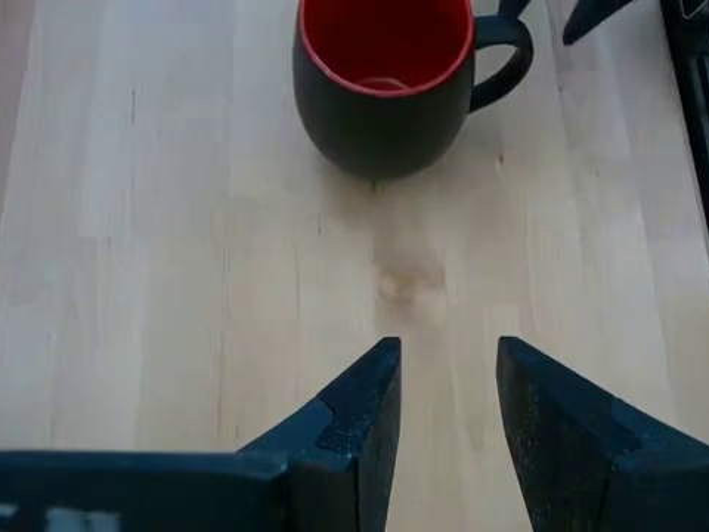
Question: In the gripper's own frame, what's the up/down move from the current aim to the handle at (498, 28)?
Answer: up 9 cm

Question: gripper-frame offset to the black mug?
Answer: left 2 cm / up 6 cm / forward 14 cm

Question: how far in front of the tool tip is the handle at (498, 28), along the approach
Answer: 18 cm

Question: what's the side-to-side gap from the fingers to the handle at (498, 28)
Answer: right 4 cm

